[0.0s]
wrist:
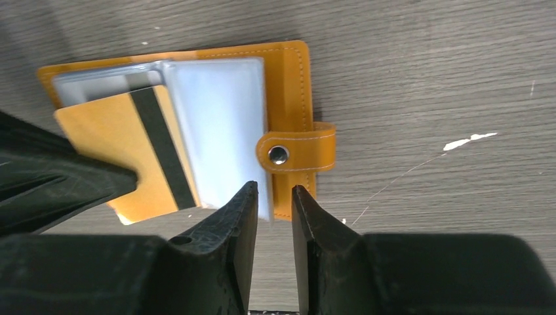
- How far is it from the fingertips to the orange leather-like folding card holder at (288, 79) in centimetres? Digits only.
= 5.9
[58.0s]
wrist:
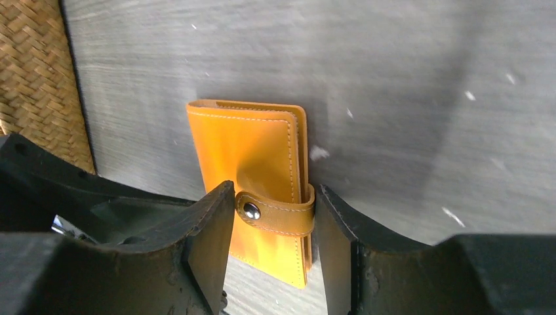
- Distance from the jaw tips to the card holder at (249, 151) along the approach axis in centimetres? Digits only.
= 1.1
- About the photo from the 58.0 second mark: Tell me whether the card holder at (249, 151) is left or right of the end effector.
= left
